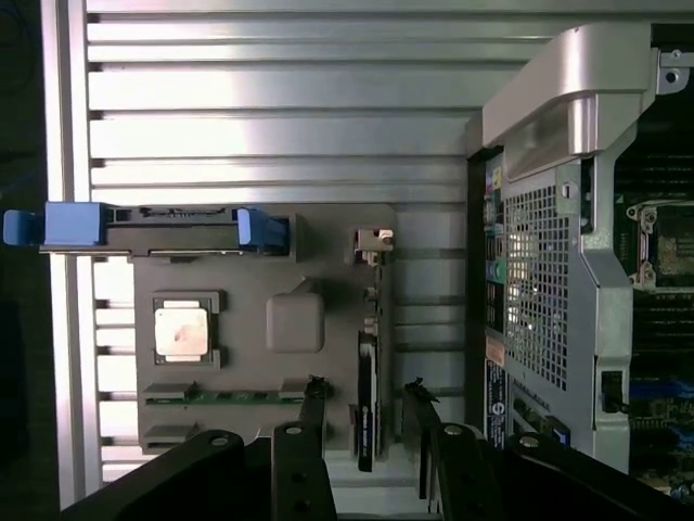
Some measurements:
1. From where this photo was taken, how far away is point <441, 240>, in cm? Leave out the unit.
36.3
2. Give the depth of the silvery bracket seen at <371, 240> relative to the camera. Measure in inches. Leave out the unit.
9.3
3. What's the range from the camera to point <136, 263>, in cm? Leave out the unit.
35.6
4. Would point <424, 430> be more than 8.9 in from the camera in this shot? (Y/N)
N
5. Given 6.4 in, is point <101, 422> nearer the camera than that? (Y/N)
N
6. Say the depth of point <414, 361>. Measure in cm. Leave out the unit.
36.7
